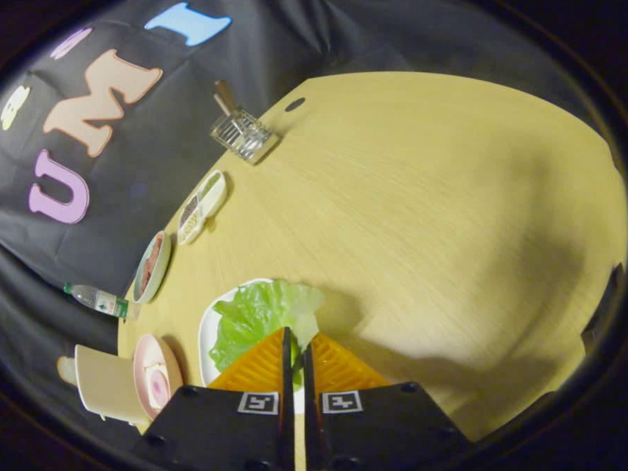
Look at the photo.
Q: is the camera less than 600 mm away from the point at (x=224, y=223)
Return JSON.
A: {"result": true}
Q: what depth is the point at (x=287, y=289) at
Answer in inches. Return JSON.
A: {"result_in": 6.5}
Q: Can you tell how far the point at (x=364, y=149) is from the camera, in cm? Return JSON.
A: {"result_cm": 22.0}
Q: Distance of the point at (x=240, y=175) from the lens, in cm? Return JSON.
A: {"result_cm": 39.0}
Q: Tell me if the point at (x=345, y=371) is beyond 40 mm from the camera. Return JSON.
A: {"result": true}
